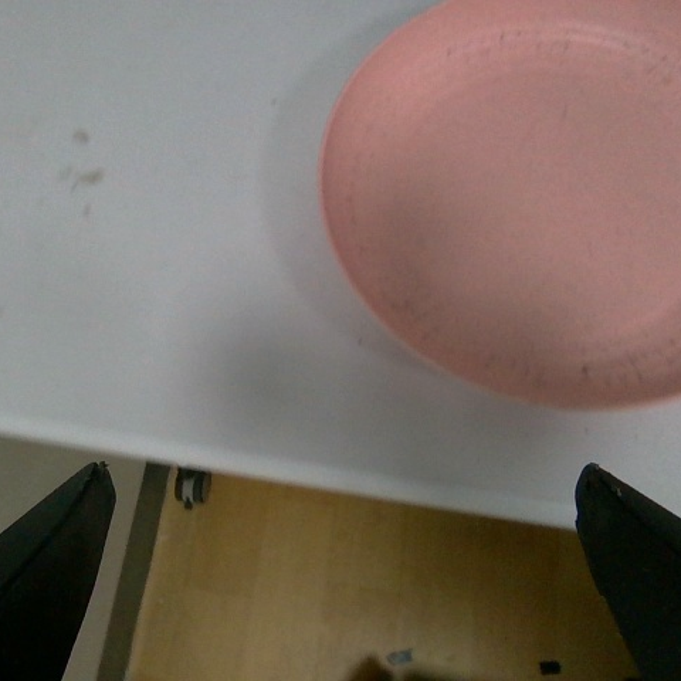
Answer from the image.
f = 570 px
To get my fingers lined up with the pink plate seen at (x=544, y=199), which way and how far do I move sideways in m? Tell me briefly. That's 0.119 m to the right.
